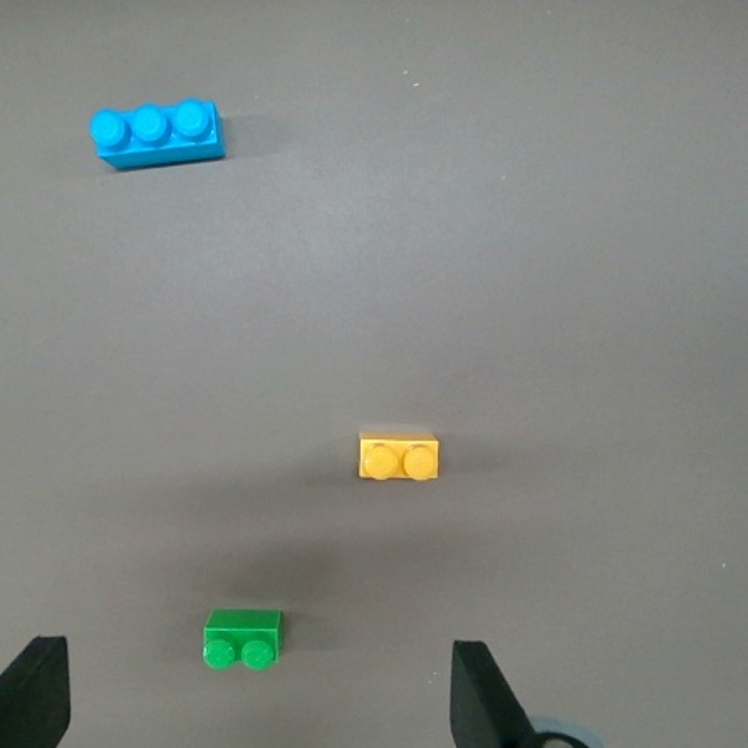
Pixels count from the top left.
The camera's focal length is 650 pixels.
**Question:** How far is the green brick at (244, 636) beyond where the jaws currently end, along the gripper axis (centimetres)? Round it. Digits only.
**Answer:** 37

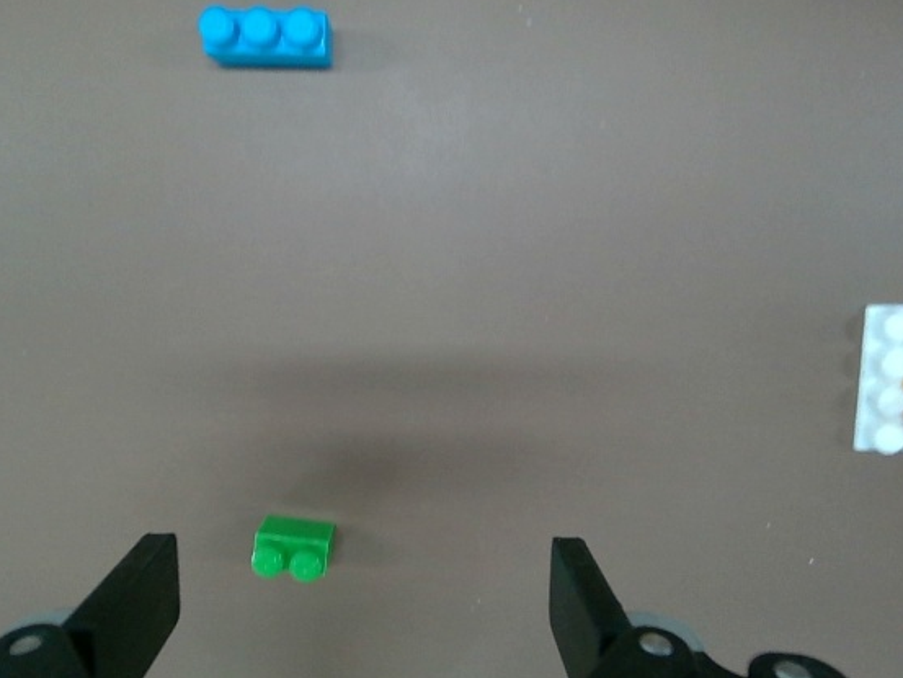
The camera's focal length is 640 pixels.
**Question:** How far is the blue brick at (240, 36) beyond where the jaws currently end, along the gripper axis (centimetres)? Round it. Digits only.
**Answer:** 33

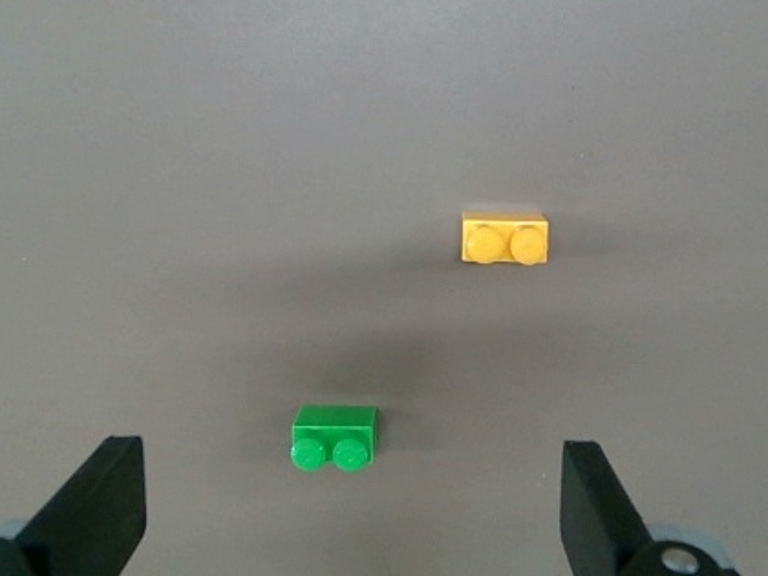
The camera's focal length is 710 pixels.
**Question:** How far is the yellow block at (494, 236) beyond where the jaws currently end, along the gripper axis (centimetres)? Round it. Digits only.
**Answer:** 35

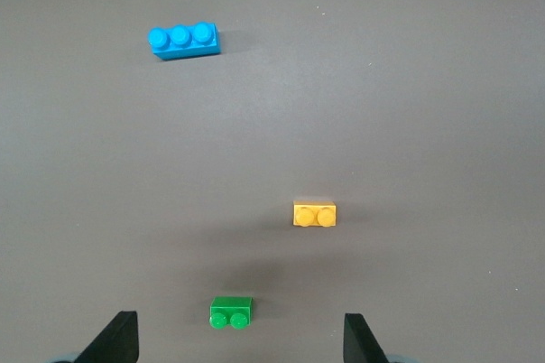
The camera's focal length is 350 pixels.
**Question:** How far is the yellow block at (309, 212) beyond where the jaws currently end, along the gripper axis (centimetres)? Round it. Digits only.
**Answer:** 35

